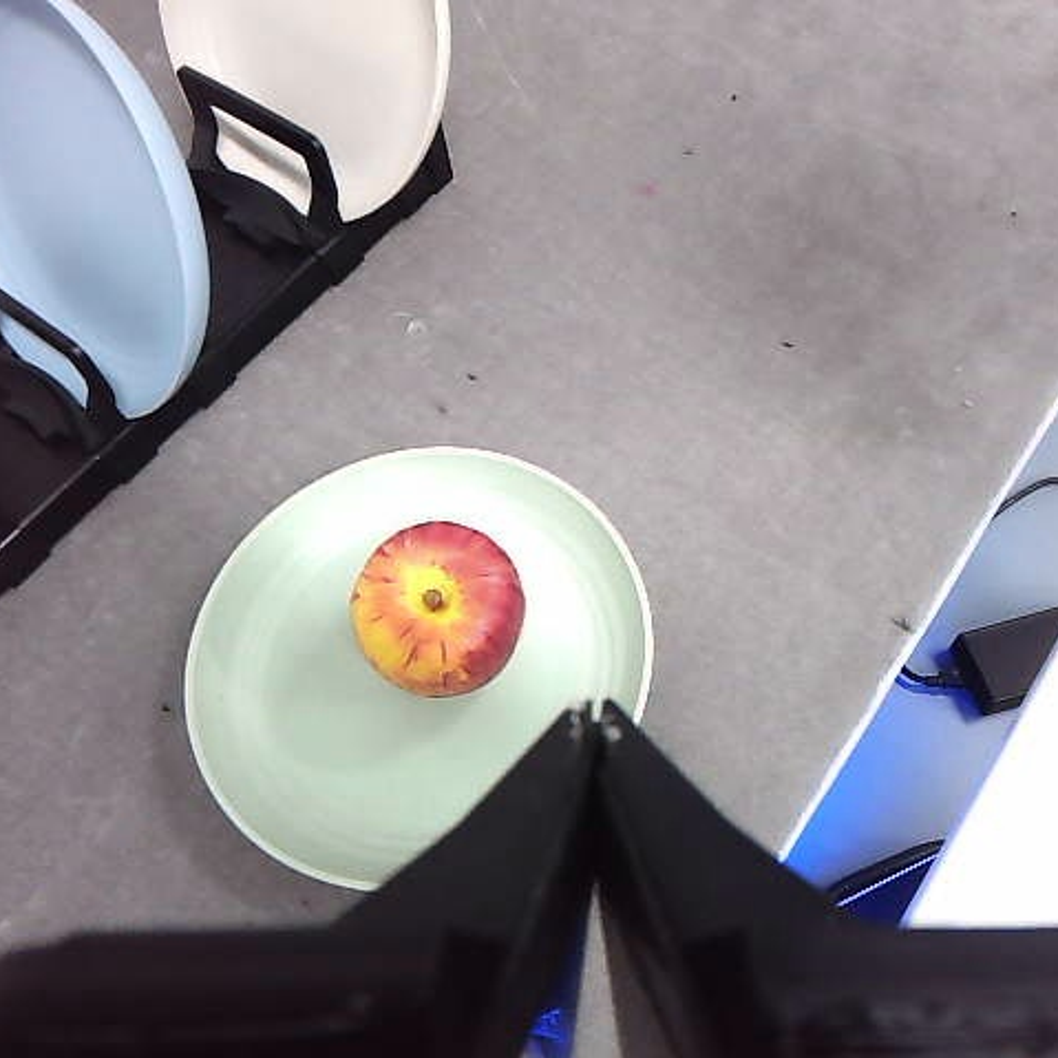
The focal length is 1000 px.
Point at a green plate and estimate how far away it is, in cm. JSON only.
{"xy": [299, 727], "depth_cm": 44.3}
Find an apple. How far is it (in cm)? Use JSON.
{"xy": [438, 606], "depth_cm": 39.7}
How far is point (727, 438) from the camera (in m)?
0.506
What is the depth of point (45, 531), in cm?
48.7
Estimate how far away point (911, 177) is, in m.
0.581
